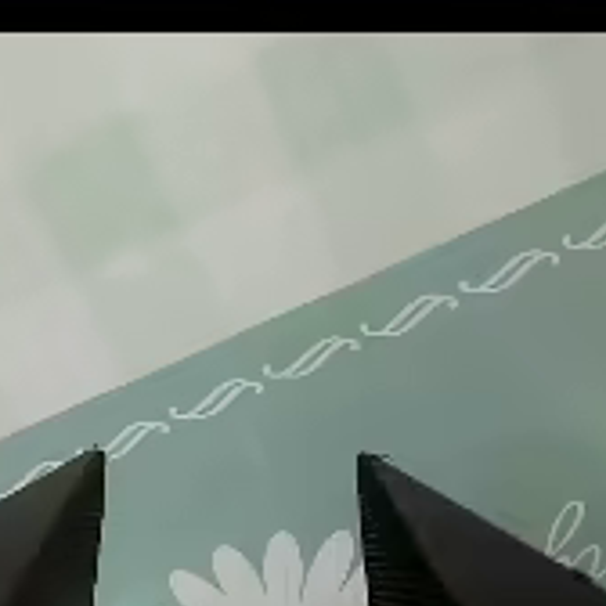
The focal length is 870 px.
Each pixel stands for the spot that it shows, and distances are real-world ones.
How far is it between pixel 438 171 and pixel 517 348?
0.221 feet

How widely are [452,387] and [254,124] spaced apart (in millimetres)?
111

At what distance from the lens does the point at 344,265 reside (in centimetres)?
28.2

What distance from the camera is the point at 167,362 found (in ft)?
0.934

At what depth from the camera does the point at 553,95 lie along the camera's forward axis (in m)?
0.274

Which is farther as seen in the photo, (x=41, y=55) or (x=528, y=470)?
(x=528, y=470)

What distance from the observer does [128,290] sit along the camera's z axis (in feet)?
0.906

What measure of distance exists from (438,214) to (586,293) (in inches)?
2.30

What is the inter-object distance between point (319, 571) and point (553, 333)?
0.119 meters

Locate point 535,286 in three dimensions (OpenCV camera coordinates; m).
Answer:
(0.076, -0.005, 0.292)

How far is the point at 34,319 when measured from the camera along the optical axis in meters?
0.275

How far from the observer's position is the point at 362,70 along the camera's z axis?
265 mm

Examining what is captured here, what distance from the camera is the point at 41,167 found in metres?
0.262

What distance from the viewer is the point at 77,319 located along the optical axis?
27.7cm

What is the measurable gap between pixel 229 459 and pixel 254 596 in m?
0.058

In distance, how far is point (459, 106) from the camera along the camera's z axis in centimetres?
27.2

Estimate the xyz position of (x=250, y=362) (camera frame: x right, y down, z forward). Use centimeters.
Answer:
(-1.7, 2.0, 28.8)

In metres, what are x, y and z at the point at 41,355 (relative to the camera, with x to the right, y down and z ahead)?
(-0.086, 0.017, 0.279)

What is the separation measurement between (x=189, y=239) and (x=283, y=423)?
0.072 meters
